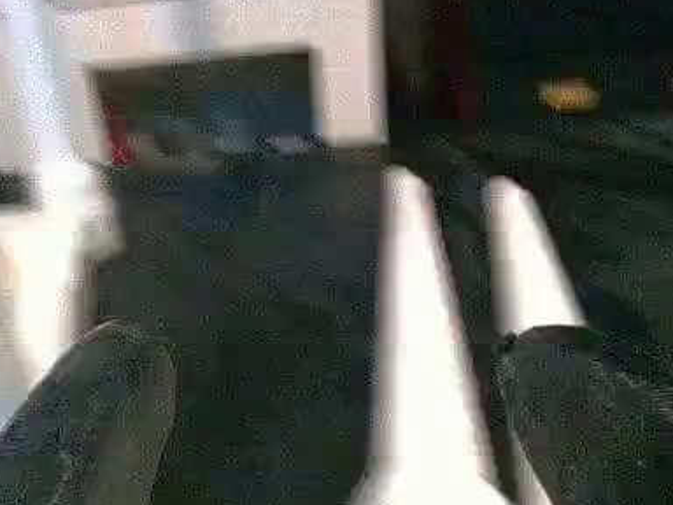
From where this photo was taken, how far away is the spot at pixel <575, 481> in cm? No need to be exact. Leave out the unit.
9

Please tell me the depth of the spot at pixel <672, 490> as seen from the camera. I need it in cm. No need to be exact. Leave out the unit.
7

How far is the spot at pixel <663, 426> from me, looking through this camera in cm? No need to be exact. Leave out the unit.
8

